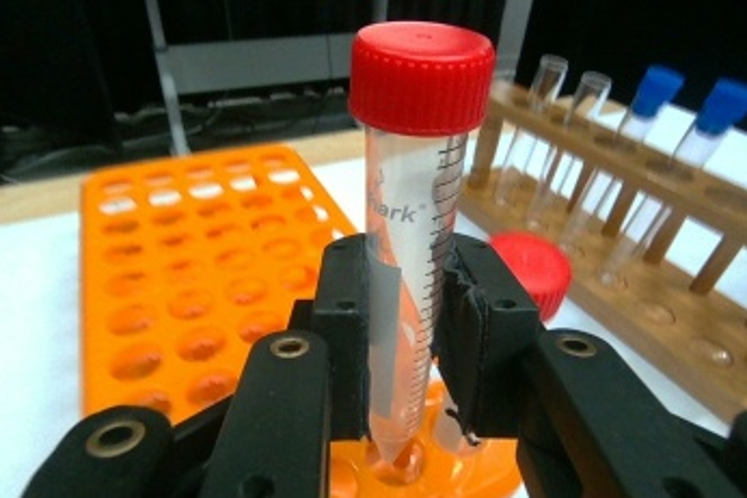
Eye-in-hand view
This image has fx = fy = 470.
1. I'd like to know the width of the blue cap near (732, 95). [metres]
I'd put it at 0.015m.
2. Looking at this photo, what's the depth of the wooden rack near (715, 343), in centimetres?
It's 23.0cm away.
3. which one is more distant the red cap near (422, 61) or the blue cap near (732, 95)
That would be the blue cap.
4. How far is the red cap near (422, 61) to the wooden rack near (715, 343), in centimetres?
About 25.2cm.
